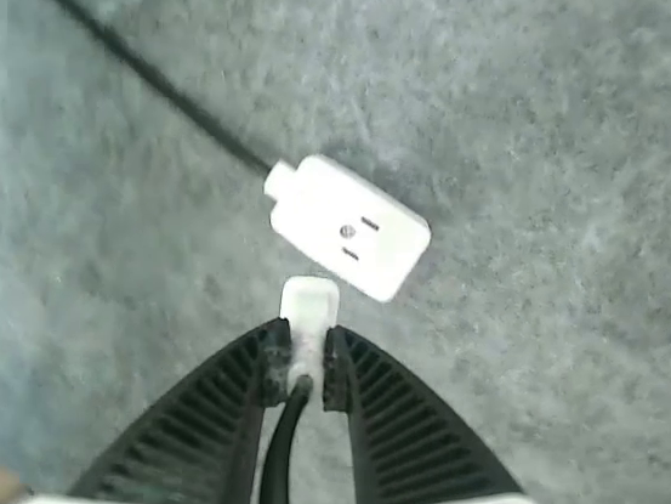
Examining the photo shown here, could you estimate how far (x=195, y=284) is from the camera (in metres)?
0.209

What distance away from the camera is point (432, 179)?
0.634ft

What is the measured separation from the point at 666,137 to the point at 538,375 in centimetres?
9.8

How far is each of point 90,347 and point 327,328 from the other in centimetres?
12.6

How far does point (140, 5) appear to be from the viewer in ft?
0.594

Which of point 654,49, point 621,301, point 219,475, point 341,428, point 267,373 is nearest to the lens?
point 219,475

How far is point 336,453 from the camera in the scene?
0.228 meters

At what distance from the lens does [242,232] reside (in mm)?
203

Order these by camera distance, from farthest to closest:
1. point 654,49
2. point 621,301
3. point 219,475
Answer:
point 621,301 → point 654,49 → point 219,475

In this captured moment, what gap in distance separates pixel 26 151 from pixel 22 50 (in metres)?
0.034

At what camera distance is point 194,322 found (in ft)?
0.701

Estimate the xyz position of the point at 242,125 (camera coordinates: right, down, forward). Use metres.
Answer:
(-0.032, -0.044, 0.191)

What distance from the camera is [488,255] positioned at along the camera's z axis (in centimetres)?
20.1

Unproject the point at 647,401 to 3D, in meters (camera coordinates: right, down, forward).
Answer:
(0.124, 0.059, 0.215)

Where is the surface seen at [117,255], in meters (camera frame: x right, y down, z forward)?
(-0.081, 0.001, 0.207)

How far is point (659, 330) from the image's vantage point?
206 mm

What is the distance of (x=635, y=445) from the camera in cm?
22.0

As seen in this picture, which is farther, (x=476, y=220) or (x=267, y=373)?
(x=476, y=220)

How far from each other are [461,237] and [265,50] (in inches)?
3.72

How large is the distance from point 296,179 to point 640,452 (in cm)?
17.8

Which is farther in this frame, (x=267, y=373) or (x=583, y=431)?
(x=583, y=431)

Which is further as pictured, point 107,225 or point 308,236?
point 107,225
